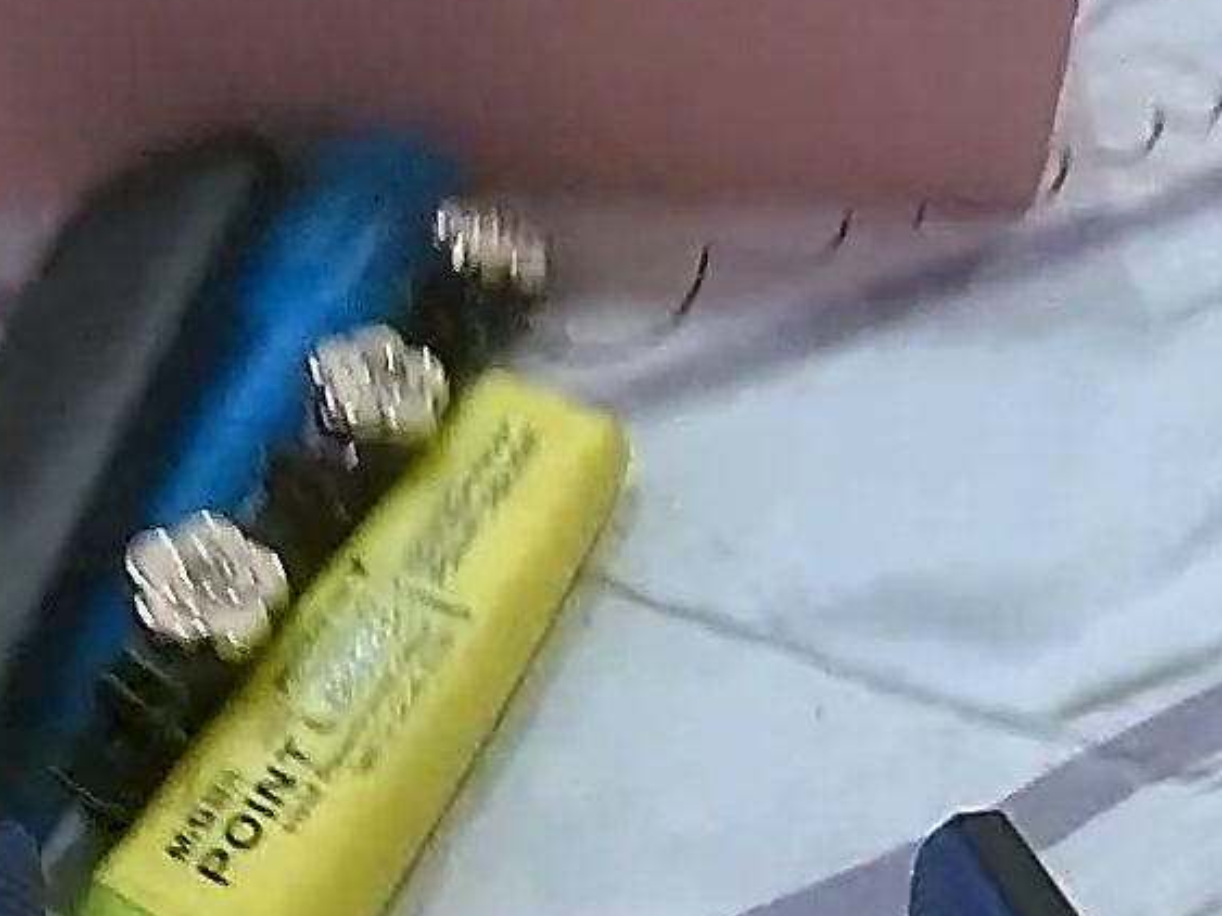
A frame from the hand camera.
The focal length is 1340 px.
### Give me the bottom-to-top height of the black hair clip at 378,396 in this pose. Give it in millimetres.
17

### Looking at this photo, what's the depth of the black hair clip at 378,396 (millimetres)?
149

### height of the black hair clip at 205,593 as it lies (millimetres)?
19

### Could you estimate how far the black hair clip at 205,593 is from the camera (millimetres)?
133

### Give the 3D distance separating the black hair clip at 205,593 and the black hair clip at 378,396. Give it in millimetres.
31

